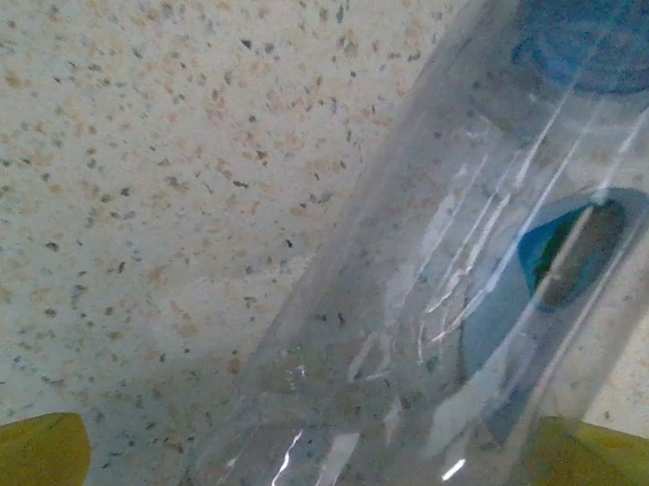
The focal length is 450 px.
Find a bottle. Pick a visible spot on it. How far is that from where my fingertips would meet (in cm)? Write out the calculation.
Where the fingertips would meet: pixel (305, 438), depth ~ 9.3 cm
Bottle: pixel (476, 291), depth ~ 11.2 cm
Forward = object depth - fingertip depth = 11.2 - 9.3 = 1.9 cm
Right of the fingertips ~ 4.3 cm
Down from the fingertips ~ -3.0 cm
Straight-line distance = sqrt(forward**2 + right**2 + down**2) = sqrt(1.9**2 + 4.3**2 + (-3.0)**2) = 5.6 cm
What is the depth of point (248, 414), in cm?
11.7
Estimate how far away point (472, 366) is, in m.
0.112
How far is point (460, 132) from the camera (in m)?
0.115
